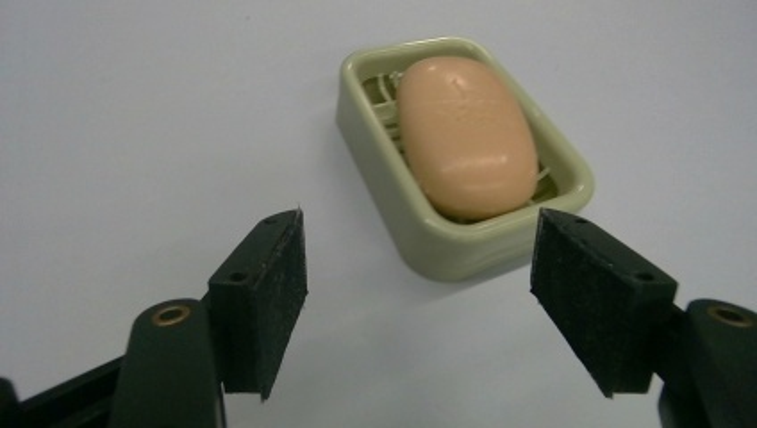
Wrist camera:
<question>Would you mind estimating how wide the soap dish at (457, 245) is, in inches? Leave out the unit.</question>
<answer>3.5</answer>
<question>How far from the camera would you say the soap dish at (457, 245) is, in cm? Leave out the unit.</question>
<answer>14.5</answer>
